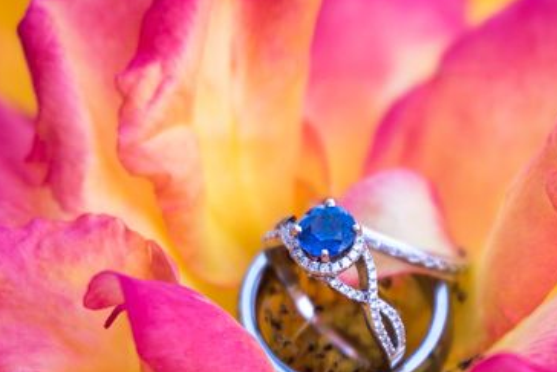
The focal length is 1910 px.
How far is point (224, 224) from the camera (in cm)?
20.9
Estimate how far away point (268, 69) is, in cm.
20.5
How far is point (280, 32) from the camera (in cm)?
20.4
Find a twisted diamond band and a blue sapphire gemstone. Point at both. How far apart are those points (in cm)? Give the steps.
Twisted diamond band: pixel (354, 248), depth ≈ 19.3 cm
Blue sapphire gemstone: pixel (326, 231), depth ≈ 19.3 cm
Gap in the image plane ≈ 0.3 cm
Depth gap = 19.3 - 19.3 = 0.0 cm
Straight-line distance = √(gap in the image plane² + depth gap²) = √(0.3² + 0.0²) = 0.3 cm
